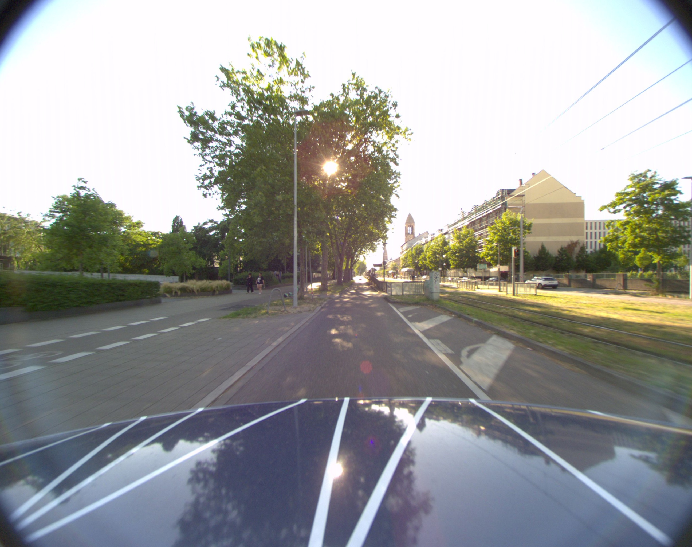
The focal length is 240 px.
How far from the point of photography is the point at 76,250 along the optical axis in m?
13.8

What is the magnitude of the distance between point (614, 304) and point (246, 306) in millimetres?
18893

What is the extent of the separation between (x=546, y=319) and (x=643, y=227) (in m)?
19.1

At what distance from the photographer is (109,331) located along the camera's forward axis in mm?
6697

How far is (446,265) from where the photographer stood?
228 ft

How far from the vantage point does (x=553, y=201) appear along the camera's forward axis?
45279 mm

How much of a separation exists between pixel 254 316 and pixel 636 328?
40.1ft

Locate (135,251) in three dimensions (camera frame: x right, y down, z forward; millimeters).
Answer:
(-34706, -4097, 39795)

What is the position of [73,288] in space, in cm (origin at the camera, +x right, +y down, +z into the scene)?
(-931, 41, 827)

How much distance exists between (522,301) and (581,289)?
20.6 m

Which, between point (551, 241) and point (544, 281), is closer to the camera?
point (544, 281)

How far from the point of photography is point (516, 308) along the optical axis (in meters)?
11.6

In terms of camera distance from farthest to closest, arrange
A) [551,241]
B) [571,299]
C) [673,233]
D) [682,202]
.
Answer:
1. [551,241]
2. [682,202]
3. [673,233]
4. [571,299]

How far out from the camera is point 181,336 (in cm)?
628

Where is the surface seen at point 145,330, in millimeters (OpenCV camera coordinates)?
(-5690, 1531, 6855)

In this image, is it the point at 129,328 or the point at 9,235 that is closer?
the point at 129,328

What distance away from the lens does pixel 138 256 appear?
40289mm

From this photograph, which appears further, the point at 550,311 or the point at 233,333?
the point at 550,311

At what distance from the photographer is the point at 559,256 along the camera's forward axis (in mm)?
43510

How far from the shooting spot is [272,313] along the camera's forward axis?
974cm

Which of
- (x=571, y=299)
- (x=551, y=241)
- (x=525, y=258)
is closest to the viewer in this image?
(x=571, y=299)

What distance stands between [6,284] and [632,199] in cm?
3497

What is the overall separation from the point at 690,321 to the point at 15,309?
71.0 feet
